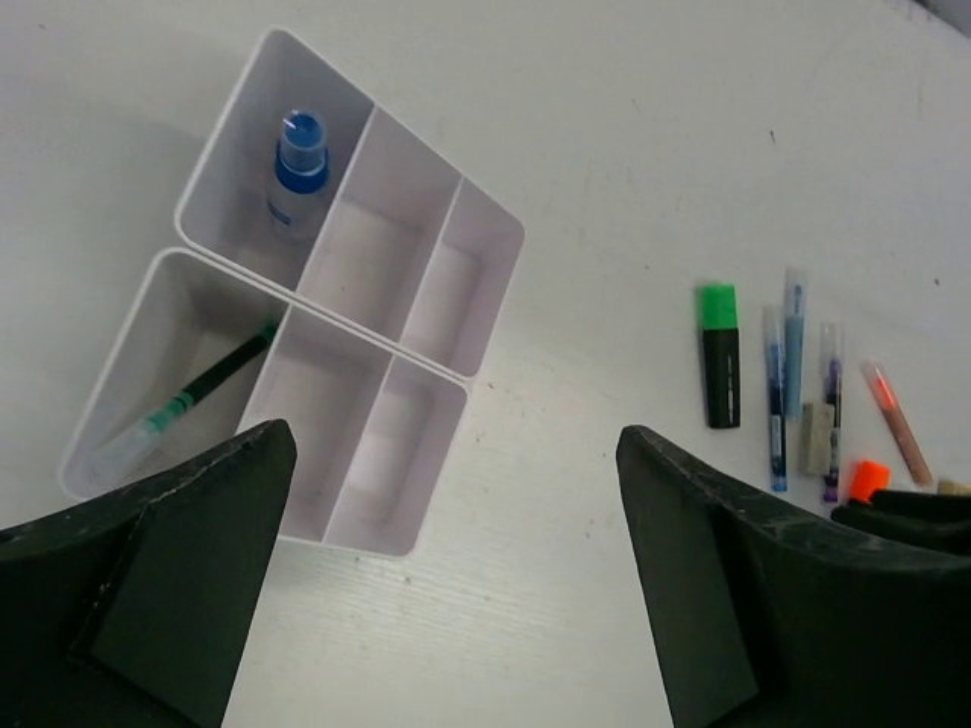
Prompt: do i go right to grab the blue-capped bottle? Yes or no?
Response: no

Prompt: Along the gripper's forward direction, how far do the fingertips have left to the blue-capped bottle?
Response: around 0.145 m

